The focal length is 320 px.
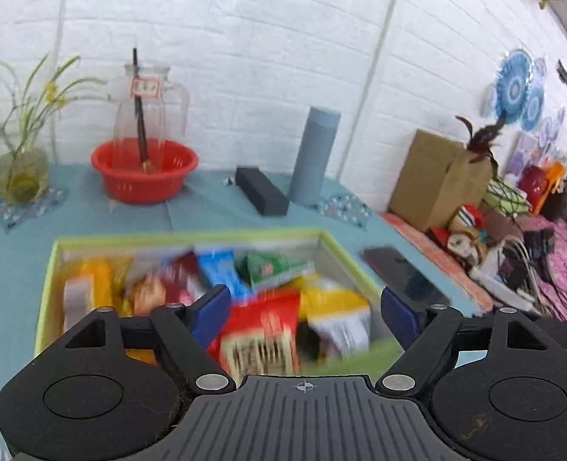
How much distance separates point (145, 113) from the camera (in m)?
0.454

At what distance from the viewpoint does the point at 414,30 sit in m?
0.614

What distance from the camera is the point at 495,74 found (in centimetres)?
78.5

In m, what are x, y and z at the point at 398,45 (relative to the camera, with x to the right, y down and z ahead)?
(0.267, -0.441, 0.628)

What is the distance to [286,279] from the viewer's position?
0.877ft

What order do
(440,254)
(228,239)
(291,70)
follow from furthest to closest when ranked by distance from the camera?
1. (440,254)
2. (291,70)
3. (228,239)

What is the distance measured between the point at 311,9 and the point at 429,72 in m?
0.380

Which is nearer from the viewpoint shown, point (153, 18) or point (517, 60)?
point (153, 18)

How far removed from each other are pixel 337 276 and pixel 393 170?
0.621 metres

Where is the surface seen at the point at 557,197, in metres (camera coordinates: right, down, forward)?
(1.540, -0.167, 1.291)

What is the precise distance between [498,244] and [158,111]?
802mm

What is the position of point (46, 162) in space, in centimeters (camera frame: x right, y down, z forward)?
(-39.3, -10.5, 40.5)

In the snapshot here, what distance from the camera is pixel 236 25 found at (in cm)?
49.5

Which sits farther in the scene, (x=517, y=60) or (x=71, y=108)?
(x=517, y=60)

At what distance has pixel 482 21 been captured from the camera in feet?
2.139

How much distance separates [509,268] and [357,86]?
57.4cm

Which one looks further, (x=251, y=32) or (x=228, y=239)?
(x=251, y=32)

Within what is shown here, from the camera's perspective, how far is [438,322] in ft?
0.277

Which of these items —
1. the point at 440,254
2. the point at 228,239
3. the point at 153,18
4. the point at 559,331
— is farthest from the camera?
the point at 440,254

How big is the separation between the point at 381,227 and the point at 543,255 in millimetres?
605

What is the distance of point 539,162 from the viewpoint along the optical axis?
120.4 centimetres

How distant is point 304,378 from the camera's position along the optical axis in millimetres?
64

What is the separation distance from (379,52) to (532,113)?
0.923m
